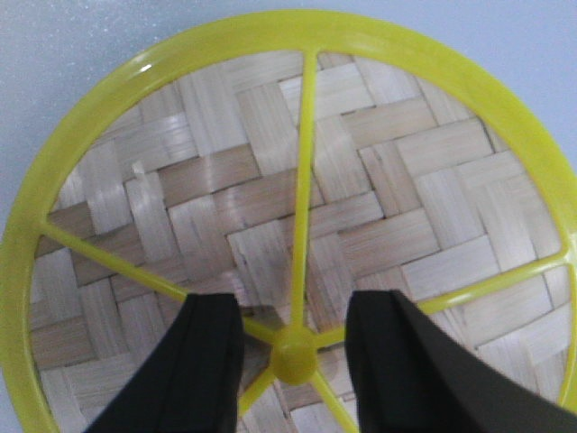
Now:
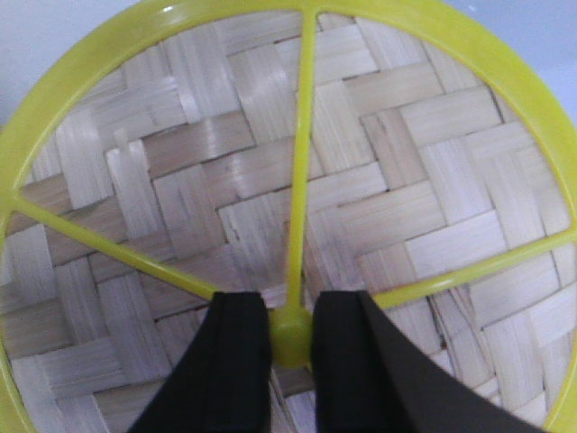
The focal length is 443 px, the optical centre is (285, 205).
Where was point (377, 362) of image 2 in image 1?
on the gripper
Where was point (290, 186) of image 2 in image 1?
moved
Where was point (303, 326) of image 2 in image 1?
moved
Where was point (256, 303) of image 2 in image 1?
on the gripper
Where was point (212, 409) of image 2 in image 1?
on the gripper
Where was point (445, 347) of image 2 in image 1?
out of view
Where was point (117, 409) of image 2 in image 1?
out of view
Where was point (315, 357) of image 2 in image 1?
on the gripper
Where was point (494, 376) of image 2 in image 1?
out of view
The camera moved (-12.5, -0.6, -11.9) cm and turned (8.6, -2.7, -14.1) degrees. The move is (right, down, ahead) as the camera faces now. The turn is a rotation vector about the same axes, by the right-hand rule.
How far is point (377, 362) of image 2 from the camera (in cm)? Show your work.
Same point in image 1: it moves with the camera, so can't triangulate
Depth by eye: about 8.4 cm
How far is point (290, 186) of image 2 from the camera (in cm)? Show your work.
Same point in image 1: it moved, so can't triangulate
Depth by eye: about 13.6 cm
